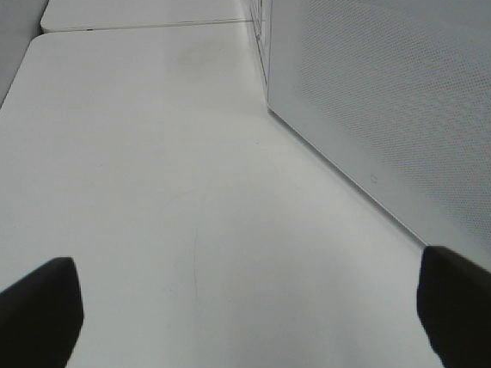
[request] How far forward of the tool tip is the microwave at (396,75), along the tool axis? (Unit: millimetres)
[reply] 255 mm
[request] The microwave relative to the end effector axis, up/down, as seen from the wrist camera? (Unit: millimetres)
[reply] up by 19 mm
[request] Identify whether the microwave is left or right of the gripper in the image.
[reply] right
